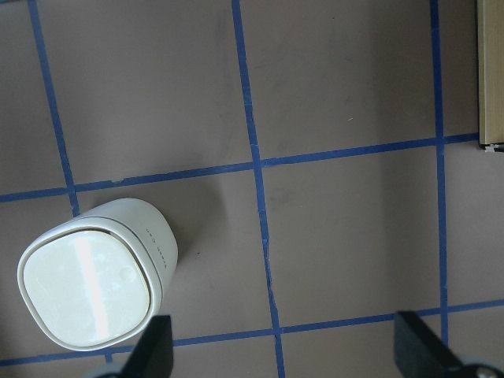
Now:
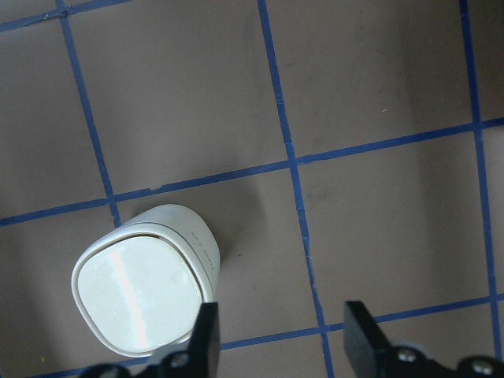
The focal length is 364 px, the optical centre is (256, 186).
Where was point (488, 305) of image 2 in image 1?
[439, 316]
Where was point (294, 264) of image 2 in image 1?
[252, 266]
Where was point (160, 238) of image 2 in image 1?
[110, 233]
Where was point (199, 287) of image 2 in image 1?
[148, 285]
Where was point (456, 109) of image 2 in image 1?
[420, 123]
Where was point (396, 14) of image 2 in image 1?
[368, 24]
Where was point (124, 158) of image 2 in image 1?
[86, 148]
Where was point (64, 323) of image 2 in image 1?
[17, 311]
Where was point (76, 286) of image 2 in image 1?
[22, 276]
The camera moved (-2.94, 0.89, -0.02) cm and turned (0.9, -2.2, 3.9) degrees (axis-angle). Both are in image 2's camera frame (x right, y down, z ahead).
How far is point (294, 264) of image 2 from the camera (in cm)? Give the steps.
Match in image 1: (252, 266)
Lens distortion: small
With the camera's turn undone = (252, 266) rotated by (-0.9, 2.2, -3.9) degrees = (272, 272)
Parallax in x = 272 - 294 = -22 px
Pixels from centre = 272 - 256 = 16 px
Depth = (focal length * move right - pixels from centre * move ahead) / parallax = (364 * (-2.94) - 16 * (-0.02)) / (-22) = (-1070.16 - (-0.32)) / (-22) = -1069.84 / (-22) = 48.6 cm
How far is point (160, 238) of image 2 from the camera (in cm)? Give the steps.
Match in image 1: (110, 233)
Lens distortion: small
With the camera's turn undone = (110, 233) rotated by (-0.9, 2.2, -3.9) degrees = (129, 247)
Parallax in x = 129 - 160 = -31 px
Pixels from centre = 129 - 256 = -127 px
Depth = (focal length * move right - pixels from centre * move ahead) / parallax = (364 * (-2.94) - (-127) * (-0.02)) / (-31) = (-1070.16 - 2.54) / (-31) = -1072.7 / (-31) = 34.6 cm
